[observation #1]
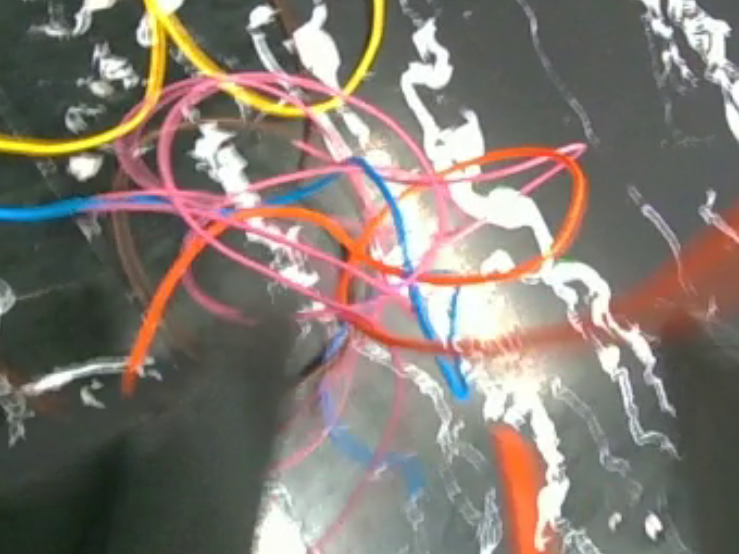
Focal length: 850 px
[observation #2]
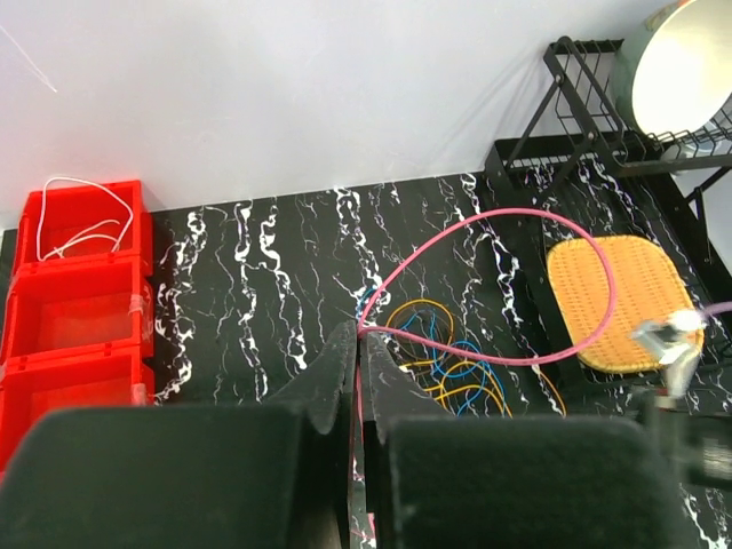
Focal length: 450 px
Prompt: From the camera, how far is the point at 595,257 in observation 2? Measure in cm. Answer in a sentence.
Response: From where the picture was taken, the point at 595,257 in observation 2 is about 64.7 cm away.

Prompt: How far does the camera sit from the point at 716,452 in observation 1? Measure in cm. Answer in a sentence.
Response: From where the picture was taken, the point at 716,452 in observation 1 is about 10.8 cm away.

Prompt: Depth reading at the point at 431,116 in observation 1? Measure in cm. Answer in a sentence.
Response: Measured from the camera, the point at 431,116 in observation 1 is 29.2 cm away.

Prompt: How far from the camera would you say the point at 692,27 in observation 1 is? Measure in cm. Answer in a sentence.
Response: From the look of it, the point at 692,27 in observation 1 is 34.6 cm from the camera.

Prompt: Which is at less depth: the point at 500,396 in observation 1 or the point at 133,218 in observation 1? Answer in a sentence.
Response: The point at 500,396 in observation 1 and the point at 133,218 in observation 1 differ in depth, and the closer of them is the point at 133,218 in observation 1.

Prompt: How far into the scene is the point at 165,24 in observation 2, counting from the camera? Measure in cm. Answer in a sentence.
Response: The point at 165,24 in observation 2 appears at a camera distance of 43.3 cm.

